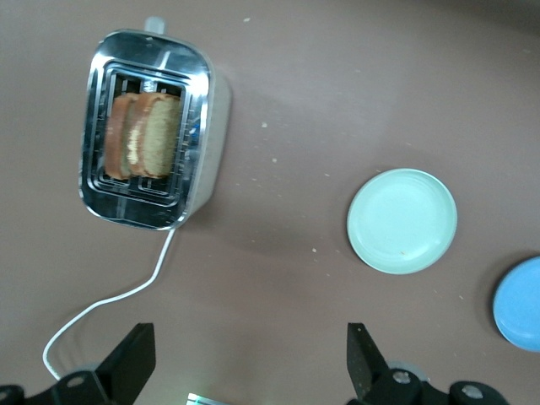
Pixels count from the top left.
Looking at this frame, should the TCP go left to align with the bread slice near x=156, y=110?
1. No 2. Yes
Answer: 2. Yes
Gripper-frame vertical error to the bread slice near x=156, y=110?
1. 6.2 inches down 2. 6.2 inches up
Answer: 2. 6.2 inches up
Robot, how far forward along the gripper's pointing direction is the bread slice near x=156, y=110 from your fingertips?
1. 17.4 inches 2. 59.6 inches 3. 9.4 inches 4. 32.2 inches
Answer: 3. 9.4 inches
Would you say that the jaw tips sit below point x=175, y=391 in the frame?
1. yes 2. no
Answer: 2. no
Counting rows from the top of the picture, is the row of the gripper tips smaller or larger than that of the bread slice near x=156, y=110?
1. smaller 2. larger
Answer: 2. larger
